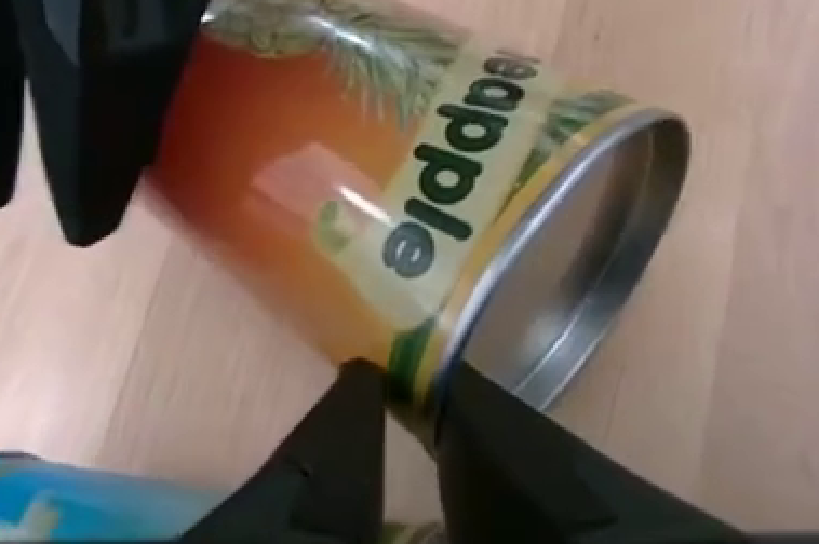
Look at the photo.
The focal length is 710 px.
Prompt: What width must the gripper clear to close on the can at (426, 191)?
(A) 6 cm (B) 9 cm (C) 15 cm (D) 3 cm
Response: (A) 6 cm

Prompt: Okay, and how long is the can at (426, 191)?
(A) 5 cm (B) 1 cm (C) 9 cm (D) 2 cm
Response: (C) 9 cm

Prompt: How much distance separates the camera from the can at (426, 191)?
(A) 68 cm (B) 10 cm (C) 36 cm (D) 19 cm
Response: (B) 10 cm

